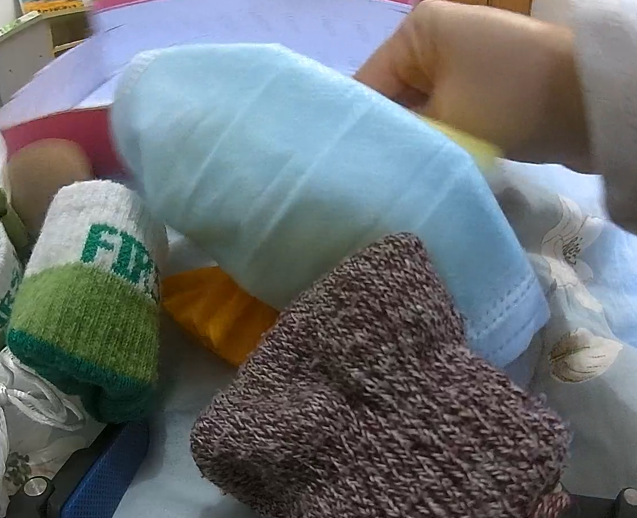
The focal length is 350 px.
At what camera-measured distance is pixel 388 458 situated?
0.054 metres

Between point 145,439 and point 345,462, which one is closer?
point 345,462

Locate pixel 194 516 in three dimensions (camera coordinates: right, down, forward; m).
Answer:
(-0.033, 0.068, 0.070)

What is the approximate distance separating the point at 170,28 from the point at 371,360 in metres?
0.306

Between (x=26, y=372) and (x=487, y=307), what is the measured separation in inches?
4.49

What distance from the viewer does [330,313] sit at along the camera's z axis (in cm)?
6.5

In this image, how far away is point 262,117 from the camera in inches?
3.00

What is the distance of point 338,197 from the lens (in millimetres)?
74

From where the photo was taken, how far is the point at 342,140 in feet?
0.244

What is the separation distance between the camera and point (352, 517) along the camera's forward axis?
0.167 feet

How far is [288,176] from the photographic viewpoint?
0.245ft

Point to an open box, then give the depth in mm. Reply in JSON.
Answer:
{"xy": [236, 21], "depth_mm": 229}

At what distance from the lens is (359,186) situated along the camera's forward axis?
0.241 feet

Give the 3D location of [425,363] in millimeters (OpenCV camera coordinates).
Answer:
(20, 19, 61)

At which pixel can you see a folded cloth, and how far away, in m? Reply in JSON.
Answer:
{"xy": [309, 185], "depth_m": 0.074}

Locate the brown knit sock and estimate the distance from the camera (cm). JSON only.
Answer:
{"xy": [379, 418], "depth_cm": 5.8}

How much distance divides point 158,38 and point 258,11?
3.54 inches
